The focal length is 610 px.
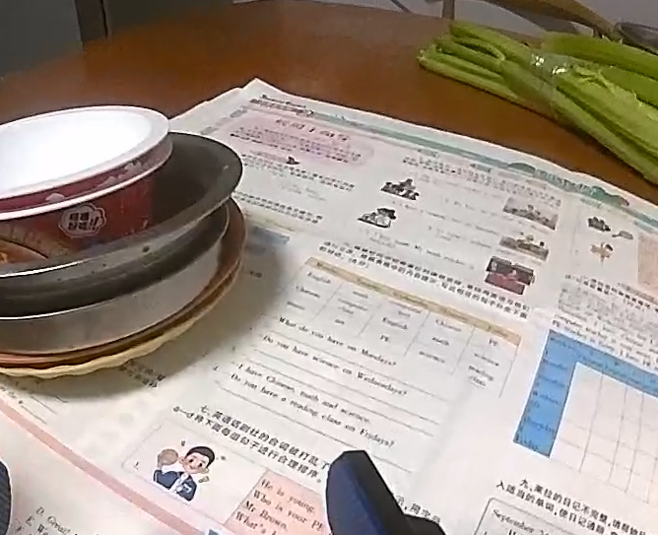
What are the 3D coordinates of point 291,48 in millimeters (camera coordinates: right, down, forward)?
(-31, -230, 611)

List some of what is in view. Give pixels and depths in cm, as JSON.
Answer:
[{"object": "pink plate", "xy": [80, 351], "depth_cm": 20.2}]

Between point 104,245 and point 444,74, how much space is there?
18.43 inches

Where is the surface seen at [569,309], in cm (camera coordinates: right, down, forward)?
(12.5, 1.9, 29.4)

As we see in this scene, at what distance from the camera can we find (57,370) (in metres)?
0.20

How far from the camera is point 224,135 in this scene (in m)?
0.43

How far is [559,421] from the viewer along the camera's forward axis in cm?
23.6

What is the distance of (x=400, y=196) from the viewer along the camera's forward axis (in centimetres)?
37.2

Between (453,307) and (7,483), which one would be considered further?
(453,307)

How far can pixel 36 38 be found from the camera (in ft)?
3.10

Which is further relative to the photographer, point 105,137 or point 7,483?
point 105,137

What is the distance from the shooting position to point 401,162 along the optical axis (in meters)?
0.41

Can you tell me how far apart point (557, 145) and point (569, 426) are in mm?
293

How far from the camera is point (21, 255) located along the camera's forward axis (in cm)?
19.6

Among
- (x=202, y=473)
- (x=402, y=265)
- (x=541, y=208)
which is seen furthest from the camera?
(x=541, y=208)

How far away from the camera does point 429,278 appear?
303mm

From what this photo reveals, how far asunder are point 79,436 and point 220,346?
2.88 inches

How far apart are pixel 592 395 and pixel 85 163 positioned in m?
0.24
